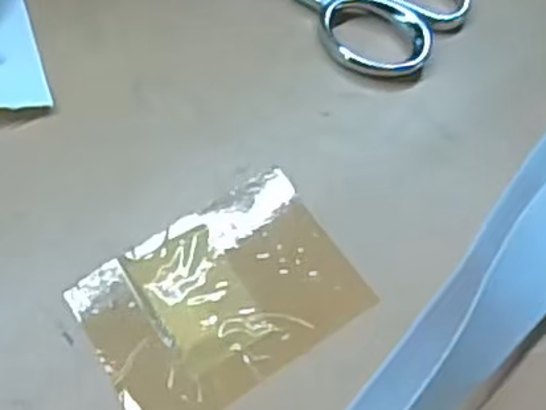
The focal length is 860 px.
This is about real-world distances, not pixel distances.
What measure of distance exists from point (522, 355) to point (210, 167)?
141 millimetres

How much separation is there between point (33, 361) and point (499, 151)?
203mm

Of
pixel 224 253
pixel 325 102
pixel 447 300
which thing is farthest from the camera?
pixel 325 102

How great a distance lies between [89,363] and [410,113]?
0.562 ft

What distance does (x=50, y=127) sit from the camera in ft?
1.186

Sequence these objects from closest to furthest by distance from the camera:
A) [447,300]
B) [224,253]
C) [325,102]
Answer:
[447,300] < [224,253] < [325,102]

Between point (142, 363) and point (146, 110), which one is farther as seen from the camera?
point (146, 110)

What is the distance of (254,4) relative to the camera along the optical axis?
402mm

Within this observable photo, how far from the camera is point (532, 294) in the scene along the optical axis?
323 mm

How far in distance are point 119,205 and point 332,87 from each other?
109mm

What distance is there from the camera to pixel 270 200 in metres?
0.352

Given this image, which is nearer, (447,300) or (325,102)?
(447,300)

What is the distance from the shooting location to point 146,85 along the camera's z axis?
1.235 feet

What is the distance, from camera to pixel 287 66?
0.386 metres

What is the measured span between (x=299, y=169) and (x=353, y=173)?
23 millimetres

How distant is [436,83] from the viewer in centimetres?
38.3

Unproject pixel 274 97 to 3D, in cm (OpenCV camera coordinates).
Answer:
(0.0, -4.8, 37.8)

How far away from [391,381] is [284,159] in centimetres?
11.4

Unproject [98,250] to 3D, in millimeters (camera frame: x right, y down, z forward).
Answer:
(-69, 18, 338)

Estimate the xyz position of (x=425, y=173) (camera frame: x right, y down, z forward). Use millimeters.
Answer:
(63, -13, 359)

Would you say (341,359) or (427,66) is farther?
(427,66)

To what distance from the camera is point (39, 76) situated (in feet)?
1.219

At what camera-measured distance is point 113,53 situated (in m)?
0.383
